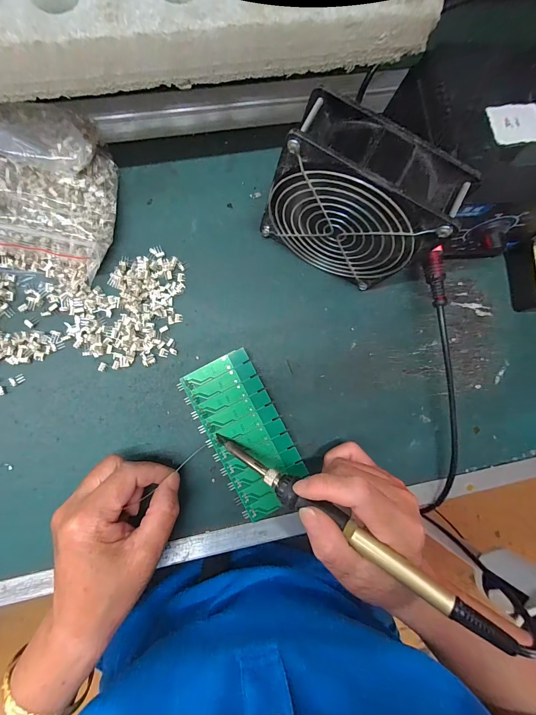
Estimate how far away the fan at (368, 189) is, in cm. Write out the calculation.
Endpoints: (284, 145), (454, 233)
Real span ≈ 14.9 cm
Span in pixels = √((454 − 284)² + (233 − 145)²) = 191 px
Focal length ≈ 310 px
Depth = focal length × real span ÷ span in pixels = 310 × 14.9 ÷ 191 = 24.2 cm
